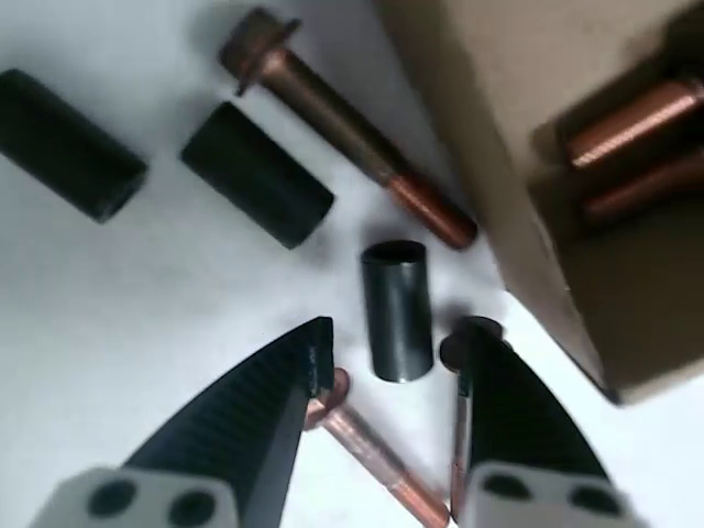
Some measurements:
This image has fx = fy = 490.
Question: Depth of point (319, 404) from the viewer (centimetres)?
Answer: 14.5cm

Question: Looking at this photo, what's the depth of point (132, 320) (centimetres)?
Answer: 14.0cm

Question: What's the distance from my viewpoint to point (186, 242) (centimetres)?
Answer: 13.3cm

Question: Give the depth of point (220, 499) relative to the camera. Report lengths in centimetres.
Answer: 7.3cm

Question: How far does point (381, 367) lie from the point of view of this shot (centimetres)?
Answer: 13.7cm

